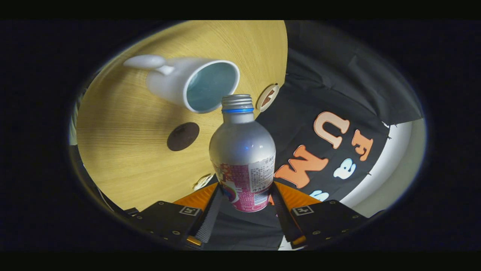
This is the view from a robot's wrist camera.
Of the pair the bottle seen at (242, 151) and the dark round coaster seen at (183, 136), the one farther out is the dark round coaster.
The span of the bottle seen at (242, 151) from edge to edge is 6.3 centimeters.
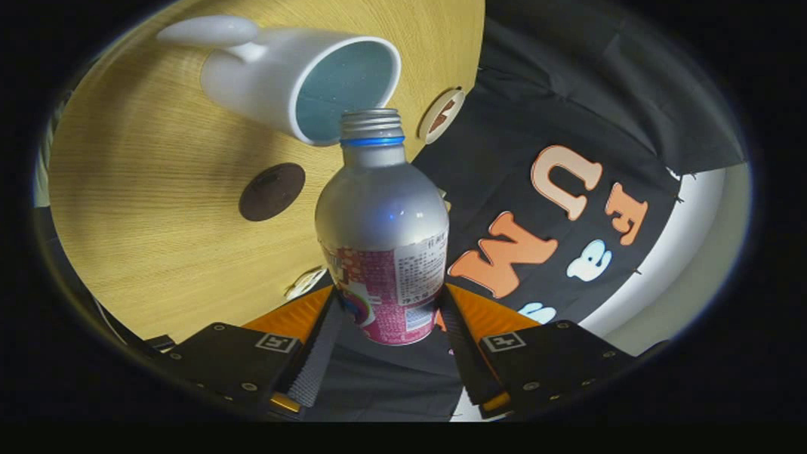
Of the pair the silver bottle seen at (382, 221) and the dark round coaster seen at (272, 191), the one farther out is the dark round coaster.
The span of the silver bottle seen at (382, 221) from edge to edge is 6.3 centimeters.
